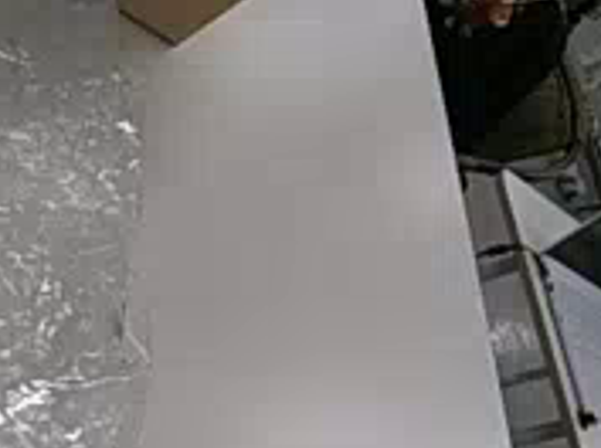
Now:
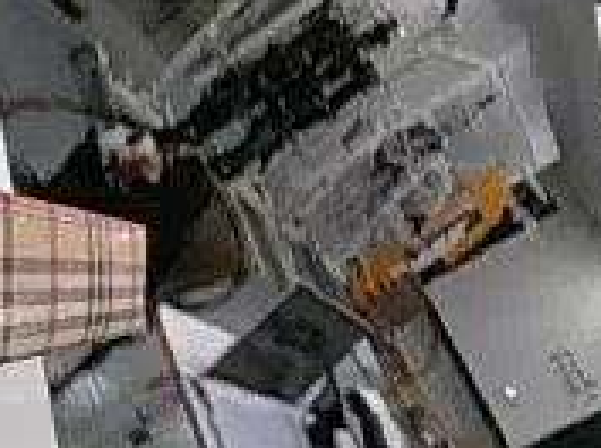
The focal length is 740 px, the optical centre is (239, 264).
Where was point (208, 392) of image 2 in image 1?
[549, 271]
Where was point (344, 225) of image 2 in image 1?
out of view
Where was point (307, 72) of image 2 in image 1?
out of view
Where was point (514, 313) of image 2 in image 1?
out of view
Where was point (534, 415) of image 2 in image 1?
out of view
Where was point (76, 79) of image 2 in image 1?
out of view
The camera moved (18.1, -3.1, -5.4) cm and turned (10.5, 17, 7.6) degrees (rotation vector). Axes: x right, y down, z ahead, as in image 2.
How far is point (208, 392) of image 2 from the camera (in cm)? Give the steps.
Same point in image 1: (549, 271)
Lens distortion: small
With the camera's turn undone = (549, 271) rotated by (-10.5, -17, -7.6) degrees = (323, 378)
Disparity in x = 323 − 208 = 115 px
Pixels from centre = 323 − 239 = 84 px
Depth = (focal length × move right − pixels from centre × move ahead) ÷ disparity = (740 × 18.1 − 84 × (-5.4)) ÷ 115 = (13394 − (-453.6)) ÷ 115 = 13847.6 ÷ 115 = 120.4 cm
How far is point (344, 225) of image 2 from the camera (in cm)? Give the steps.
Same point in image 1: out of view, so can't triangulate
Depth ≈ 564.7 cm
